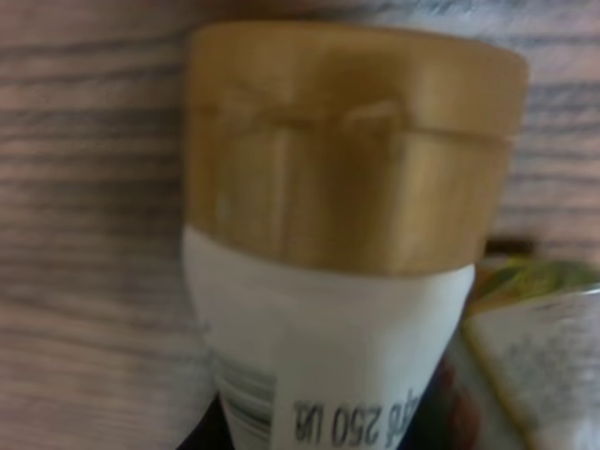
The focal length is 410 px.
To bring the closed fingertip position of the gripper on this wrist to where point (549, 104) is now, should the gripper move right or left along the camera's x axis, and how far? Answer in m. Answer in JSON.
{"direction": "right", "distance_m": 0.054}

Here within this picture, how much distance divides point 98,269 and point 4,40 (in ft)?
0.186

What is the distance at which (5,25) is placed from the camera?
8.7 cm

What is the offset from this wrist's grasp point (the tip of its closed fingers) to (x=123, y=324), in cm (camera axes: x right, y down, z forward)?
(-4.8, -0.6, 1.8)

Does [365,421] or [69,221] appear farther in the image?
[69,221]

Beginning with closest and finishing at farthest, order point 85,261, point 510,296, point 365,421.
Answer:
point 365,421
point 510,296
point 85,261

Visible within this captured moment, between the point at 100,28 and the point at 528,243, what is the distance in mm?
108

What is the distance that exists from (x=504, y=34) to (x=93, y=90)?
0.089 metres

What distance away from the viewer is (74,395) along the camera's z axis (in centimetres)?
12.4

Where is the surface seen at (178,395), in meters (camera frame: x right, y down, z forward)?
(-0.037, 0.051, 0.121)

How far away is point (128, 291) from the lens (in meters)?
0.109

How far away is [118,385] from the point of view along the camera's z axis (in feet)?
0.398

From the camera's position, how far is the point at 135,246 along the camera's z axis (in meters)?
0.104

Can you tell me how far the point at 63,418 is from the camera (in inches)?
5.02

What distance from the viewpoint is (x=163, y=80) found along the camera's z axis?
0.291 feet

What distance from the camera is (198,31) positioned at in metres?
0.083

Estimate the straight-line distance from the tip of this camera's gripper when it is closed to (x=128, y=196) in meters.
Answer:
0.058

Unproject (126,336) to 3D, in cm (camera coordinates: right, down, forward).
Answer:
(-4.9, 3.2, 11.4)

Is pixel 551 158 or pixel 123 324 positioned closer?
pixel 551 158

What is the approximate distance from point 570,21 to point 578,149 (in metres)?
0.026

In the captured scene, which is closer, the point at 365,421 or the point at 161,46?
the point at 365,421

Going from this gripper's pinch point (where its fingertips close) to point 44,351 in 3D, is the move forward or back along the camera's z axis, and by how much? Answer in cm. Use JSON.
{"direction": "forward", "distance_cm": 2.3}

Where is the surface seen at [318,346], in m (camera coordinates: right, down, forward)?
(0.003, 0.019, 0.062)

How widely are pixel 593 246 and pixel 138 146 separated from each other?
0.111 m

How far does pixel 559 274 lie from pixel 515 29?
0.174ft

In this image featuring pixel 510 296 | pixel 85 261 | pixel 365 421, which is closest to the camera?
pixel 365 421

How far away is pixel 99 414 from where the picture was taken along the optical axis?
0.126 meters
